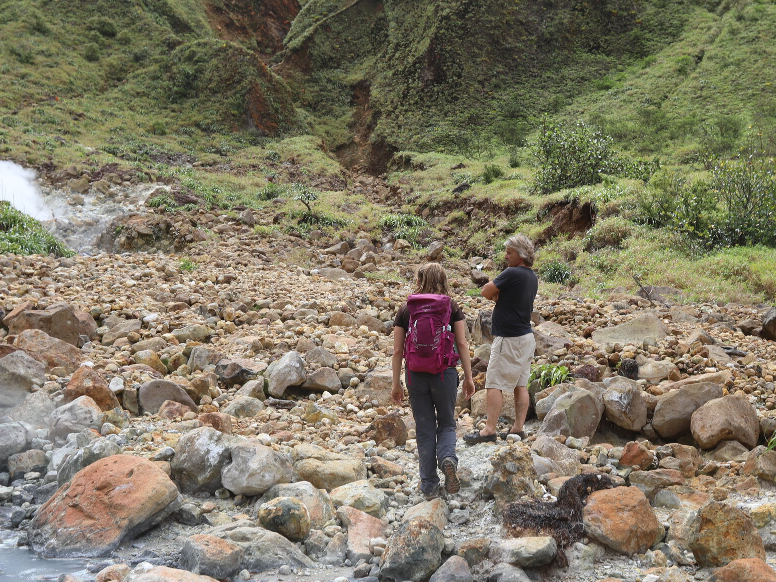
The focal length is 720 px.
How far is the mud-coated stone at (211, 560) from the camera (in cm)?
382.8
